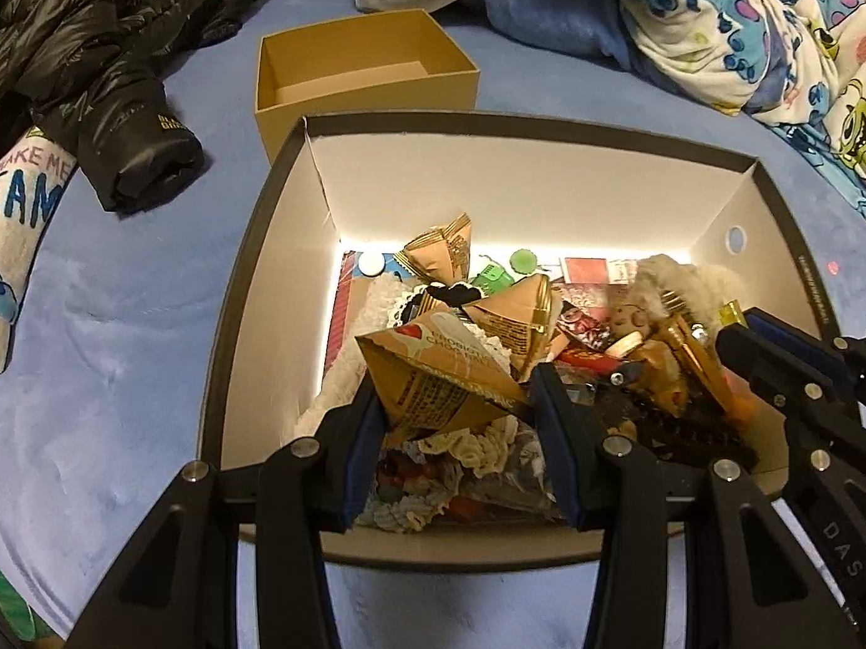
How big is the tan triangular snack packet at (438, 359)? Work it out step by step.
True size ≈ 3.5 cm
Edge pixels: (424, 314), (460, 429)
Apparent size = √((460 − 424)² + (429 − 314)²) = 121 px
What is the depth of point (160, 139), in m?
0.254
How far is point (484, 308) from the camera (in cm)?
19.1
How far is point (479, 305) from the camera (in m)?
0.194
